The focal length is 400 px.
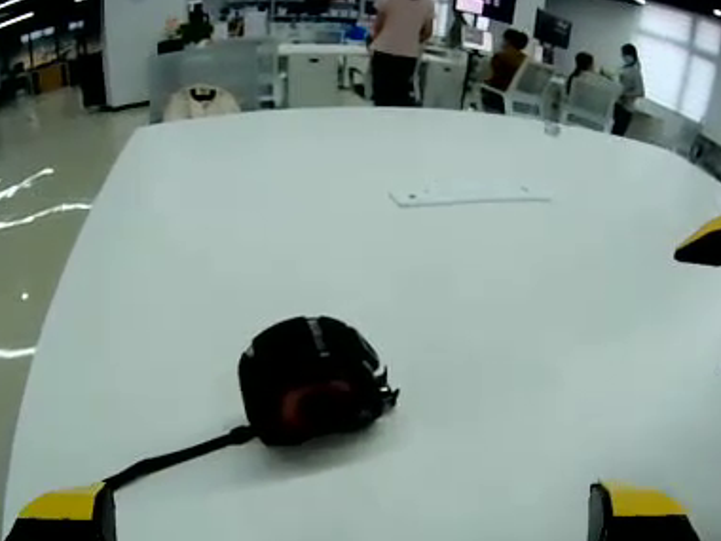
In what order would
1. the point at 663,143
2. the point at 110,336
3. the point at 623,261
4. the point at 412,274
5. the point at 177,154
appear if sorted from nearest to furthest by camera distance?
the point at 110,336
the point at 412,274
the point at 623,261
the point at 177,154
the point at 663,143

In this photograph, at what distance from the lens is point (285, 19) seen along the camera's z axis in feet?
15.78

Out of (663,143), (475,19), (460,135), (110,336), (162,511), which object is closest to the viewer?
(162,511)

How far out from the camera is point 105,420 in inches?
9.71

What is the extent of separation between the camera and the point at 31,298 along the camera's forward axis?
1482 mm

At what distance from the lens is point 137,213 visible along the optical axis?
0.49 m

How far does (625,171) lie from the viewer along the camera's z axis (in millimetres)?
936

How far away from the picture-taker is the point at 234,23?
434.5 centimetres

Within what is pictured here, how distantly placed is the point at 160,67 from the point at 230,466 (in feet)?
5.27

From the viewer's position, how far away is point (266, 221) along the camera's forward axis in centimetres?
49.5

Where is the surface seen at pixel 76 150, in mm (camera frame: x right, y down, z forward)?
(-2655, -1161, 2979)

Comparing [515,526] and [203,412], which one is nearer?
[515,526]

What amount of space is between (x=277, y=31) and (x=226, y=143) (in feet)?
16.01

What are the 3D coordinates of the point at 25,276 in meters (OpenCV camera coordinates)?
(-1.787, -0.004, 1.600)

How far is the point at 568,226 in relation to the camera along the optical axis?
0.58m

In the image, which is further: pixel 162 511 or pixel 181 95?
pixel 181 95

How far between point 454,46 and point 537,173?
3.97m

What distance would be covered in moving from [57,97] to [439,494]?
664.3 centimetres

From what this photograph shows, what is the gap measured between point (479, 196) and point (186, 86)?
1.32 meters

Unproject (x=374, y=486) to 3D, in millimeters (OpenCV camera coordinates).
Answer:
(9, 140, 235)

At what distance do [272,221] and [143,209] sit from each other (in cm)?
19.7

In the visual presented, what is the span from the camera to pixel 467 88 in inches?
144.46

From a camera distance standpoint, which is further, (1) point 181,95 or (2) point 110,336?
(1) point 181,95
